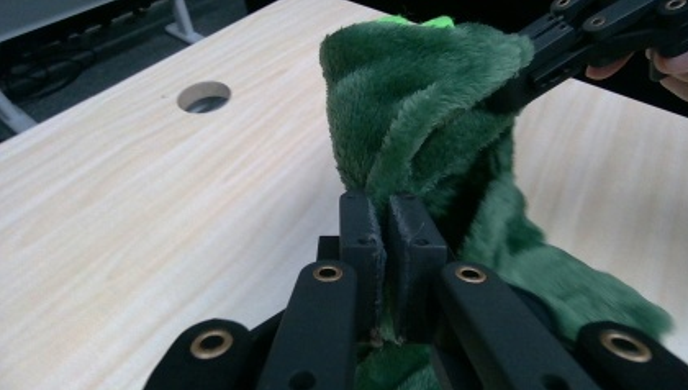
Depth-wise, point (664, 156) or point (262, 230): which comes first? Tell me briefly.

Closer: point (262, 230)

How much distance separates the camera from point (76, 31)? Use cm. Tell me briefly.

161 centimetres from the camera.

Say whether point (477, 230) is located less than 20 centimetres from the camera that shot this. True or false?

True

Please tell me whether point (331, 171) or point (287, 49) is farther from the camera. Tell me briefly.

That's point (287, 49).

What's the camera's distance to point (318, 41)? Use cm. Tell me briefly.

I'd say 40 centimetres.

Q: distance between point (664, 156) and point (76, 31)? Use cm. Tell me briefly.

I get 211 centimetres.

